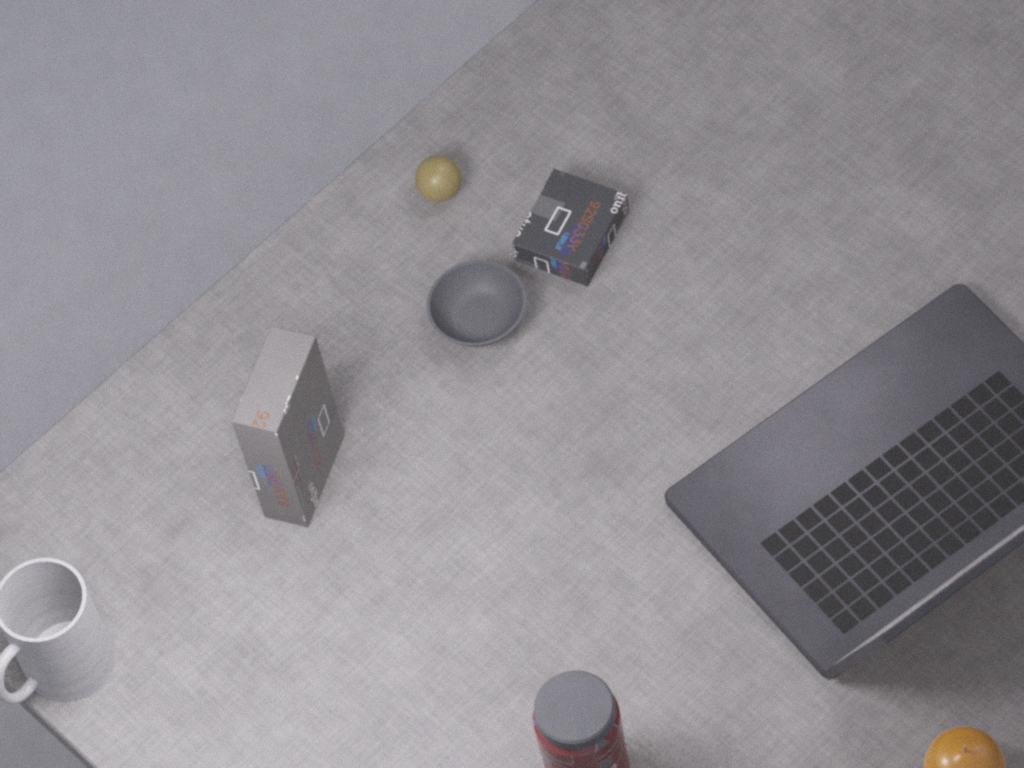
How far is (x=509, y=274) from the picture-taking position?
318.4 centimetres

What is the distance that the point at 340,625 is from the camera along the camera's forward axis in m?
3.052

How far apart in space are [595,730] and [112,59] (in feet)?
5.455

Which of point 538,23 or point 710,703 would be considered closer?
point 710,703

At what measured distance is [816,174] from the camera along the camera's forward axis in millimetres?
3234

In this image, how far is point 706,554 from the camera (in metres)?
3.049

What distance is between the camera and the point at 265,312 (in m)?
3.222

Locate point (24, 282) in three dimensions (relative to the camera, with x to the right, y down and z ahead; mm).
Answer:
(-559, -116, 4102)

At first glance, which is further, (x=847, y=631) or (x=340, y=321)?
(x=340, y=321)

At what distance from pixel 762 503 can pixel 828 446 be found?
0.079 m

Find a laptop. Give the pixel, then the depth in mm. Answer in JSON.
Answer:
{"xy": [874, 484], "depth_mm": 3052}

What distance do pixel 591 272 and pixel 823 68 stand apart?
0.998 feet

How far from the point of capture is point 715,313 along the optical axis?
10.403ft

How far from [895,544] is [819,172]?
15.48 inches

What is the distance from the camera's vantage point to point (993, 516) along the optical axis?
302.3 centimetres

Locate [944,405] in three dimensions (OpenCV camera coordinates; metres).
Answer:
(0.373, 0.019, 3.084)

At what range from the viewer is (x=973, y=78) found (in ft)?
10.726

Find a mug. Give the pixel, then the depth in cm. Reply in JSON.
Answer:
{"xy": [52, 633], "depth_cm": 307.4}
